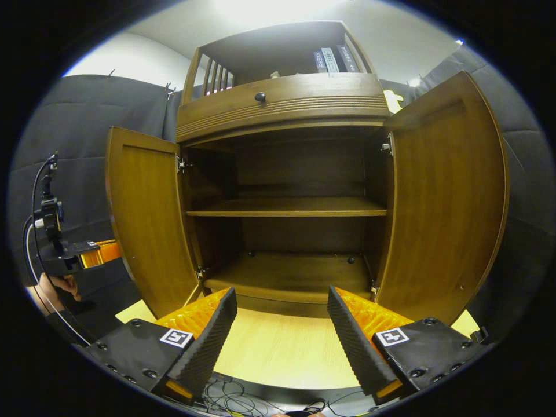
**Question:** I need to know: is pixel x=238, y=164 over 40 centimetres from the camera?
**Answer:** yep

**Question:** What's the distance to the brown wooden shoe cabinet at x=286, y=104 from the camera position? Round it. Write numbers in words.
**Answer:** thirty-five centimetres

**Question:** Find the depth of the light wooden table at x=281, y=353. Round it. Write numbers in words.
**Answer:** thirty-four centimetres

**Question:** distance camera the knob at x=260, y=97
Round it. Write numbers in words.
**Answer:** thirty-five centimetres

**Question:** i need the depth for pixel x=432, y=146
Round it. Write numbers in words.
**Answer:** seventeen centimetres

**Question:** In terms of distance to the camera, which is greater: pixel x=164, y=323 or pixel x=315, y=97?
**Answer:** pixel x=315, y=97

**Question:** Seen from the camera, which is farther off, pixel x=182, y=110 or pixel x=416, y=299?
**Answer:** pixel x=182, y=110

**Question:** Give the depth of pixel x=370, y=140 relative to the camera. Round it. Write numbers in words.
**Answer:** forty-eight centimetres

